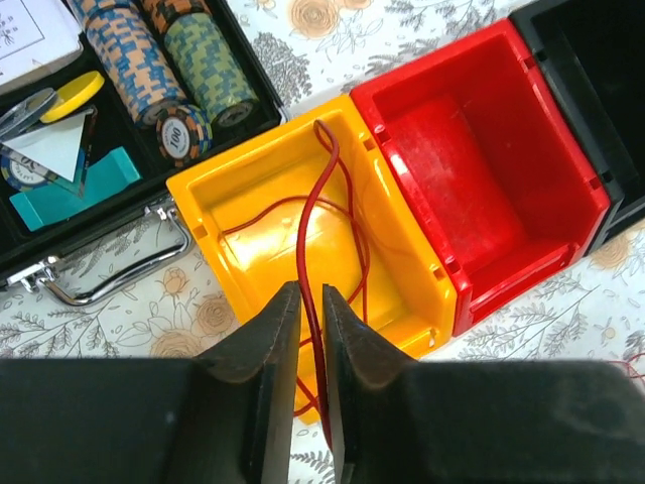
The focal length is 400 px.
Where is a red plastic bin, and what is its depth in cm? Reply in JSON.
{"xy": [502, 191], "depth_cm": 32.6}
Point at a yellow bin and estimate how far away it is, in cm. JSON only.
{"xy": [223, 192], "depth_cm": 27.3}
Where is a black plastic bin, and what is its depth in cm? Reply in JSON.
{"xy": [586, 44], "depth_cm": 32.9}
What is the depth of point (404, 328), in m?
0.283
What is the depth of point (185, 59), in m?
0.261
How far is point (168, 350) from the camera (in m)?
0.289
